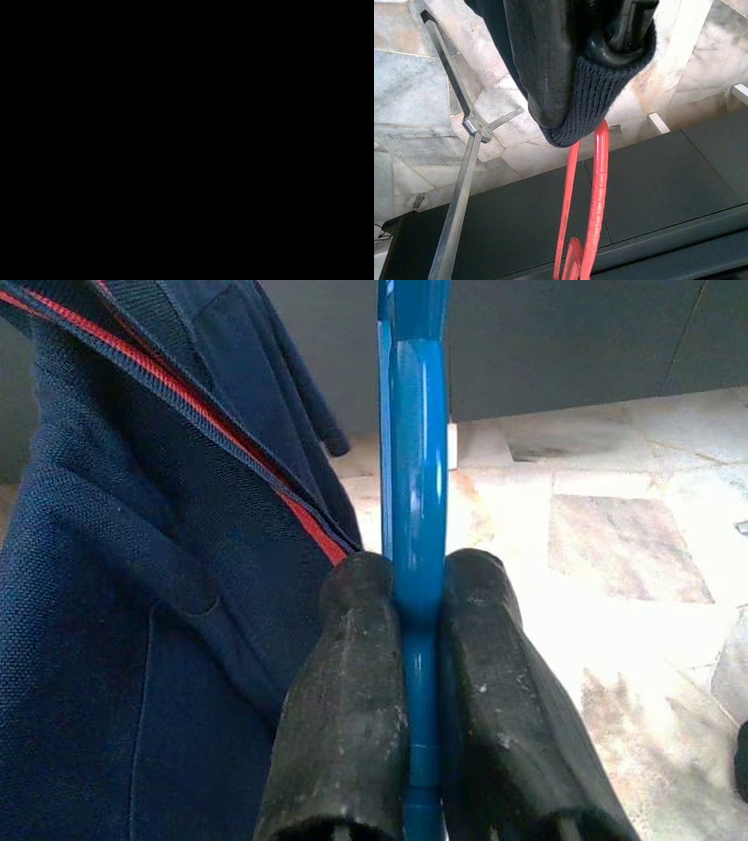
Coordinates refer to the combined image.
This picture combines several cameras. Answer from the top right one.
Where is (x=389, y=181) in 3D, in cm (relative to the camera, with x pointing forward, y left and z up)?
(99.7, 73.5, -17.1)

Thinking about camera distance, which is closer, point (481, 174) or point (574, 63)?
point (574, 63)

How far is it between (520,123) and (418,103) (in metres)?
0.355

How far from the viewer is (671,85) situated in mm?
937

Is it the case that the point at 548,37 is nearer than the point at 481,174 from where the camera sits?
Yes

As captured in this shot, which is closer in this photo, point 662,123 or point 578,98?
point 578,98

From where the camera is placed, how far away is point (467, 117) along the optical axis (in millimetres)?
510

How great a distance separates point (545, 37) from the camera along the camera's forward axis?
0.064 m

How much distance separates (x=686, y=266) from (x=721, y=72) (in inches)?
29.72

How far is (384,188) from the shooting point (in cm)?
102.3

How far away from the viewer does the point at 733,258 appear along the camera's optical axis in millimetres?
619

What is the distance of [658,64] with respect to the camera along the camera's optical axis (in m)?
0.866

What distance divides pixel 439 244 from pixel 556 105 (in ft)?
1.062

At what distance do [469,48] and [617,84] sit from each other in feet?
2.457

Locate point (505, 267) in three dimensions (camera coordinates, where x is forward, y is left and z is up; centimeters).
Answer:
(62.8, 14.9, -34.2)

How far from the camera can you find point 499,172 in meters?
1.089

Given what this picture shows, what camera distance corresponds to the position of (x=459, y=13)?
64.0 centimetres

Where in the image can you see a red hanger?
(597,204)
